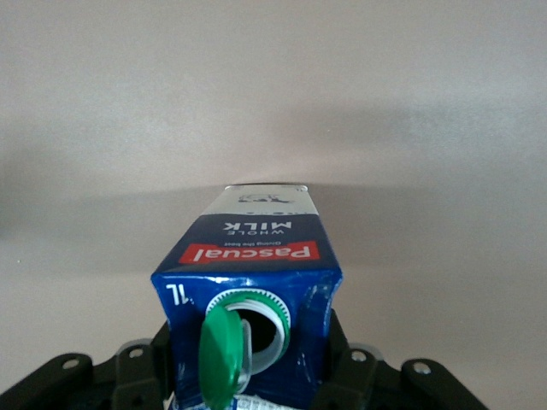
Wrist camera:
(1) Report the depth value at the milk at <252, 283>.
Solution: 4.7 inches
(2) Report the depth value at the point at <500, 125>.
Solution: 11.7 inches
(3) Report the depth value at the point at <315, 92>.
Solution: 11.3 inches
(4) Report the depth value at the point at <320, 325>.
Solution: 4.9 inches
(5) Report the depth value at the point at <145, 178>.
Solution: 11.9 inches
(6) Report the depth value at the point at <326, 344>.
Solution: 4.9 inches
